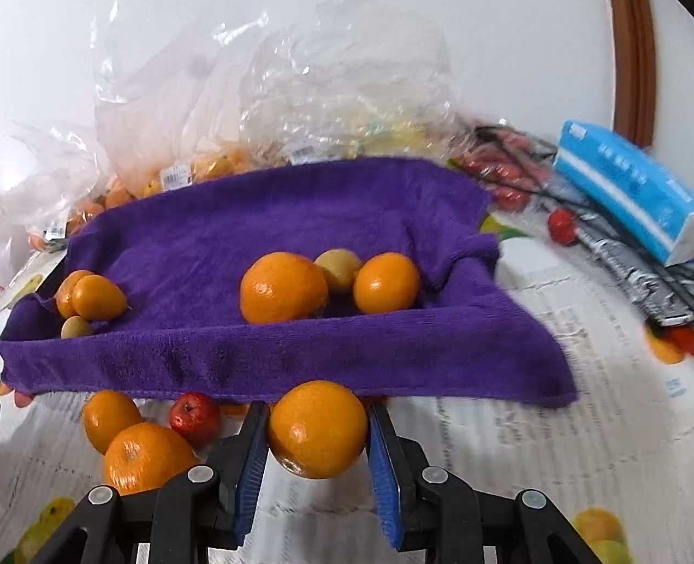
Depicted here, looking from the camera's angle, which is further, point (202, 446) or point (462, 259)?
point (462, 259)

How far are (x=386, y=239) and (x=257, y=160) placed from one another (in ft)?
0.569

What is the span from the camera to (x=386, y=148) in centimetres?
28.2

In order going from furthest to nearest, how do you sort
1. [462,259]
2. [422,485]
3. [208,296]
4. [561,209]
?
[561,209]
[208,296]
[462,259]
[422,485]

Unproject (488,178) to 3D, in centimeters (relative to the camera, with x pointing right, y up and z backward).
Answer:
(12.5, 9.4, -27.0)

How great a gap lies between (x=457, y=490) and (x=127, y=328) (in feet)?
0.713

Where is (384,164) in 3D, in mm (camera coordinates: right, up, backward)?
(34, 103, -282)

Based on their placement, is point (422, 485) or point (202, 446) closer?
point (422, 485)

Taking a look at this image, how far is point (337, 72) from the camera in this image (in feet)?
0.803

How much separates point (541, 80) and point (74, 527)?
1.962ft

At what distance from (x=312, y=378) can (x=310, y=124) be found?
24.3 cm

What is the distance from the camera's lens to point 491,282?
13.8 cm

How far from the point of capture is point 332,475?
9.3 cm

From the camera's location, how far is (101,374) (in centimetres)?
14.2

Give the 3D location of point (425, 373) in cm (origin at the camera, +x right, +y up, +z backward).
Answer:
(3.4, -3.8, -13.5)

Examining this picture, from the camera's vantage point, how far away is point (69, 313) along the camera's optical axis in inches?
7.38

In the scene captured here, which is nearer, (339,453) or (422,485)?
(422,485)

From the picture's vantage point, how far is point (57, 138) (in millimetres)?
240

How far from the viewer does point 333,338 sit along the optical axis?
129 millimetres

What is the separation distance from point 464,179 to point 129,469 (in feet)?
0.966

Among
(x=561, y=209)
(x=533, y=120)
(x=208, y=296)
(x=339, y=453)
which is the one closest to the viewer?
(x=339, y=453)

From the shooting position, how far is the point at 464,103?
0.411 metres

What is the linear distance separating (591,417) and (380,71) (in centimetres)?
27.3
